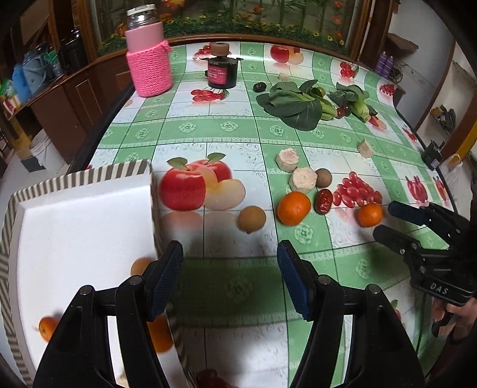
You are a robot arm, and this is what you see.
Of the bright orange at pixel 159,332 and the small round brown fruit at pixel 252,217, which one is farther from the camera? The small round brown fruit sits farther back.
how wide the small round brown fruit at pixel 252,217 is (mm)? That'd be about 24 mm.
